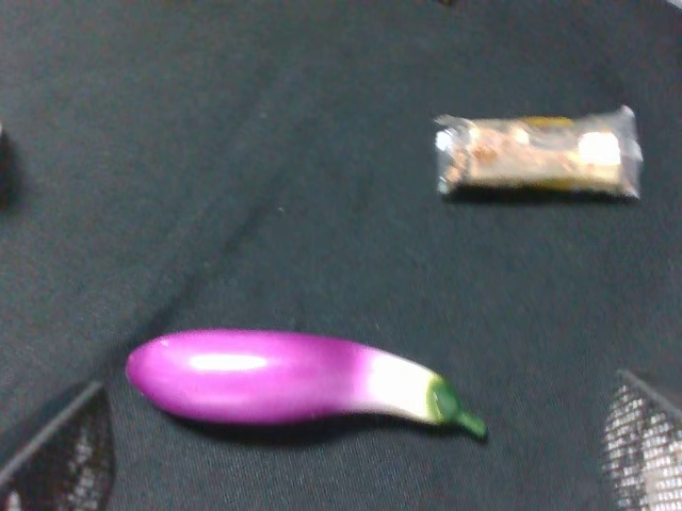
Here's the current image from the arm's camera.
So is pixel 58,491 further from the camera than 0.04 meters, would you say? Yep.
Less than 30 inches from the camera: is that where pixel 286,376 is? Yep.
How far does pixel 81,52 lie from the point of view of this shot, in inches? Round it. 17 inches, roughly.
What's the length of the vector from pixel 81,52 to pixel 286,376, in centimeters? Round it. ~27 centimeters
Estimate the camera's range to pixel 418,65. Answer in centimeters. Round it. About 45 centimeters from the camera.
